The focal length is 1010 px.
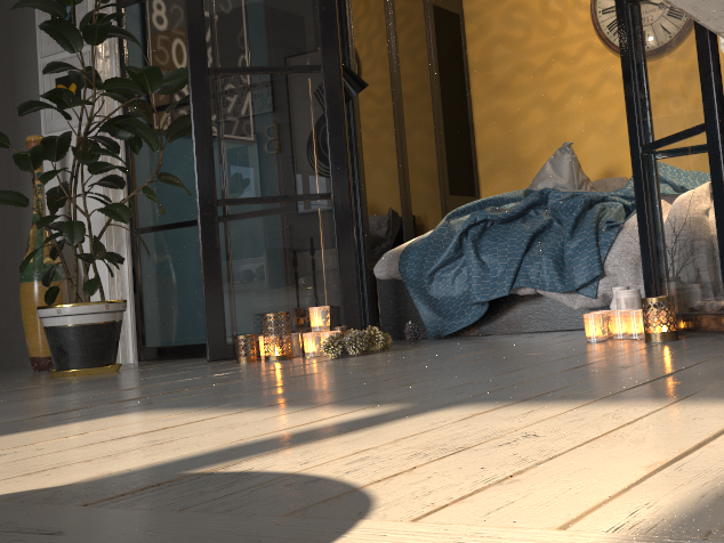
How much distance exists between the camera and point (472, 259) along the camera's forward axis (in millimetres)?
4407

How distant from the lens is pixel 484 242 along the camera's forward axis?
4469 millimetres

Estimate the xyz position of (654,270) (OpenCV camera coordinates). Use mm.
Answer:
(1038, -1, 3526)

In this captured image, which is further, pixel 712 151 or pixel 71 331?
pixel 71 331

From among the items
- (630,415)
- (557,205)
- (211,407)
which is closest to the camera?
(630,415)

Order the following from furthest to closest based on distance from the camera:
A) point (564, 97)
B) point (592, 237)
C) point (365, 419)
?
point (564, 97) > point (592, 237) > point (365, 419)

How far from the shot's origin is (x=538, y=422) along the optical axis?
160 centimetres

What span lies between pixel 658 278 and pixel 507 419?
2.01m

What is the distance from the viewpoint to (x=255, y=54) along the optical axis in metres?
4.28

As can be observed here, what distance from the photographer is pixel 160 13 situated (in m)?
4.95

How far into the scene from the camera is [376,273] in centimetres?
485

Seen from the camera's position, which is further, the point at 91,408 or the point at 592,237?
the point at 592,237

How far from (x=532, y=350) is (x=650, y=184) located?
763mm

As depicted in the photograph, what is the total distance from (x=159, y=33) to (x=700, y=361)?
3436 millimetres

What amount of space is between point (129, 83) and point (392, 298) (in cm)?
154

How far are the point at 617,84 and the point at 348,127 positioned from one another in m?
1.85

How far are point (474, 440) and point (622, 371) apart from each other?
927 millimetres

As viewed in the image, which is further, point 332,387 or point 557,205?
point 557,205

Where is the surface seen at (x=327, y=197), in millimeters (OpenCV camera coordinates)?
(-146, -314, 4302)

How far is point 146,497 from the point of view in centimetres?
130

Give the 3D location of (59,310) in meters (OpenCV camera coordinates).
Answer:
(-1.21, 0.15, 4.18)

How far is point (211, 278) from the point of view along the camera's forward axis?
13.8 feet

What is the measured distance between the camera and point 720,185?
9.86ft
